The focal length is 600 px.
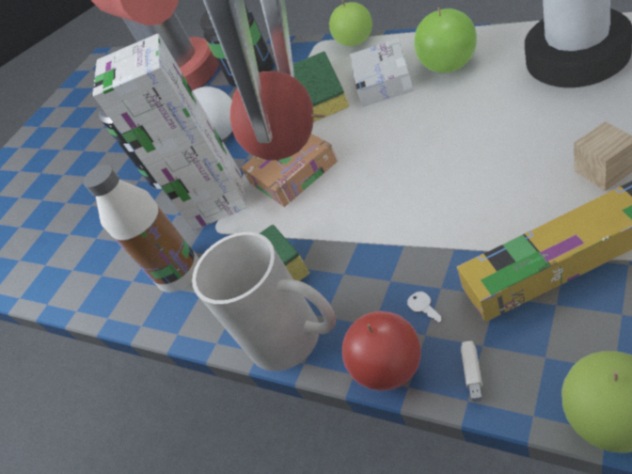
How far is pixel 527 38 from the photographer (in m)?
0.694

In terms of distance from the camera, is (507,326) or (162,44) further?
(162,44)

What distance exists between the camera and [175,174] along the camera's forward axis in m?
0.664

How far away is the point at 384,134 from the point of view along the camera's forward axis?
0.722m

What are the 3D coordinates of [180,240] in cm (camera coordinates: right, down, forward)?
(-14.5, 0.4, 65.0)

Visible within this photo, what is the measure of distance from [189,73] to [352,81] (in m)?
0.263

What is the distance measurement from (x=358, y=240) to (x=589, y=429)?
0.298m

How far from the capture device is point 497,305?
504 millimetres

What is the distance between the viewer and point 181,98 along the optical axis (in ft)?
1.999

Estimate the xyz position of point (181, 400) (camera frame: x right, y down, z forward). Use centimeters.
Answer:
(-30.9, 37.4, 139.2)

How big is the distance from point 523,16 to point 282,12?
1.704 m

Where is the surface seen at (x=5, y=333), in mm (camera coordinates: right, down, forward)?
(-884, 275, 1748)

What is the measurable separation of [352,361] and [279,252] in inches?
6.39

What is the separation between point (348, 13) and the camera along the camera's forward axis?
0.829 meters

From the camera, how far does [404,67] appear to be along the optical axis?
74.7 centimetres

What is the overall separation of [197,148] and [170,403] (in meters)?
0.912

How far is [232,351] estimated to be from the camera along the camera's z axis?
1.939 feet

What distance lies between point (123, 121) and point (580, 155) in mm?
447

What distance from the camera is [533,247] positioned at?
0.507m
